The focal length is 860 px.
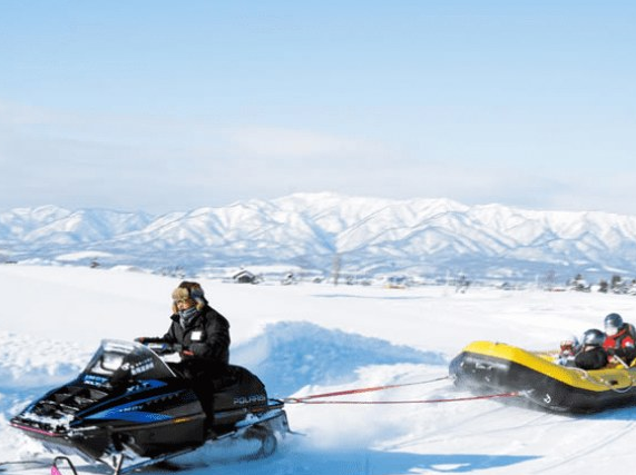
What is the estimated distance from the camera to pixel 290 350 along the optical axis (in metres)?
12.8

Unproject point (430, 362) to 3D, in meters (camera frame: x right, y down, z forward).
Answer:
(1.86, 2.06, 14.22)

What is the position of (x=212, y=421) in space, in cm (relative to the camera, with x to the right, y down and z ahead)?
(-88, 153, 714)

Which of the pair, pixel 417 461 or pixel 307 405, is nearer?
pixel 417 461

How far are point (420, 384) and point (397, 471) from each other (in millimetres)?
4411

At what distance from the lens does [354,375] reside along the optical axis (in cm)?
1240

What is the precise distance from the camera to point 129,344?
6905 millimetres

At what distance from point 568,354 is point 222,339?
616 cm

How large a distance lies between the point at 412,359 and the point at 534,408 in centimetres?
378

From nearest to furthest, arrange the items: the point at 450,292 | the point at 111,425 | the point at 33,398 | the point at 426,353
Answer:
the point at 111,425 → the point at 33,398 → the point at 426,353 → the point at 450,292

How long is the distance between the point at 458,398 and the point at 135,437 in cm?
494

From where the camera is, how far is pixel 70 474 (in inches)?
267

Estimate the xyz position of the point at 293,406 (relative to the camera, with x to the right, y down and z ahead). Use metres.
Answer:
(-0.29, 2.01, 10.19)

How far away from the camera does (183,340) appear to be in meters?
7.42

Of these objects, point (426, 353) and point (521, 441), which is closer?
point (521, 441)

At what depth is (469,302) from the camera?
3600cm

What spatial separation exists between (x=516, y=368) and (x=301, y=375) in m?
3.15

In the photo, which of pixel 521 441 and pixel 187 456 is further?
pixel 521 441

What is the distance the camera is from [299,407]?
398 inches

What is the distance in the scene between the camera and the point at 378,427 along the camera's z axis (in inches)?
363

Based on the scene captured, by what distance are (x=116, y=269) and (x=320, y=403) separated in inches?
762

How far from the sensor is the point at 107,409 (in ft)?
21.1

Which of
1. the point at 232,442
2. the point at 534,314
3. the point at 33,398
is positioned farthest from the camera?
the point at 534,314
